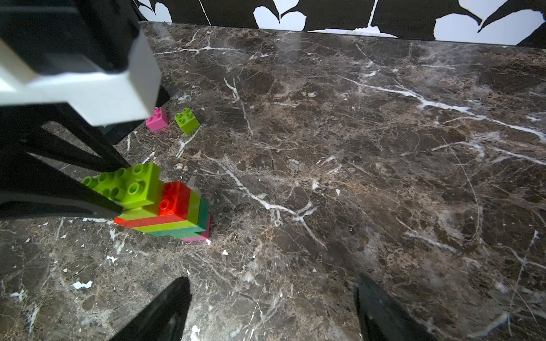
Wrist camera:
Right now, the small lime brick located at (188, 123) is 12 inches from the gripper tips.
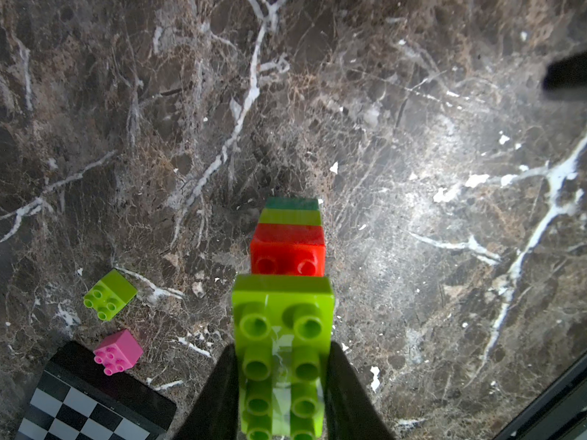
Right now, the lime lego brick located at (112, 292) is 8 inches from the gripper tips.
